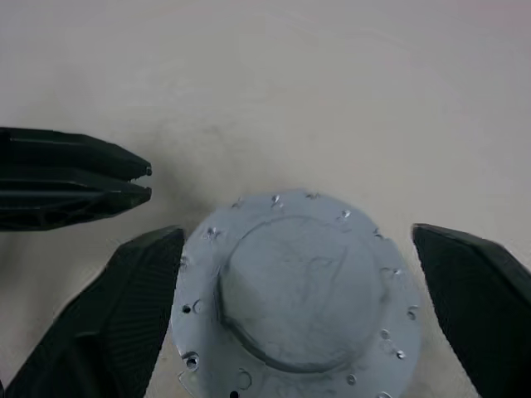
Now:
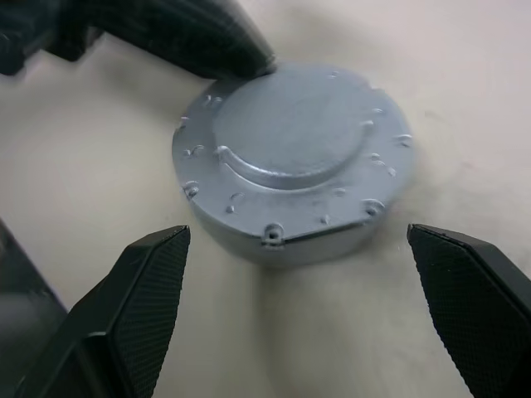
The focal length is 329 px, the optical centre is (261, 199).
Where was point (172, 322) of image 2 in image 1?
on the gripper
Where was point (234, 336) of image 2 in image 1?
out of view
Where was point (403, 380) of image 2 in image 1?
out of view
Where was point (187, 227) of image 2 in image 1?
on the gripper
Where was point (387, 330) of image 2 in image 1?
out of view
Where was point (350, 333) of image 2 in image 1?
out of view
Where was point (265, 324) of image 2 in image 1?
out of view
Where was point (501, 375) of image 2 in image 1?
on the gripper
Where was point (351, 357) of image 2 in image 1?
out of view
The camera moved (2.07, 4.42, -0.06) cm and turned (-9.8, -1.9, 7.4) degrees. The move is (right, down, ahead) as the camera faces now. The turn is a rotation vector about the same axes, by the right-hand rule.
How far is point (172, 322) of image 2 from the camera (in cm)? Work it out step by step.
Match in image 1: it moves with the camera, so can't triangulate
Depth by eye ≈ 8.1 cm
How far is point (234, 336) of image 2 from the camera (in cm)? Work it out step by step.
Match in image 1: out of view, so can't triangulate
Depth by eye ≈ 11.9 cm
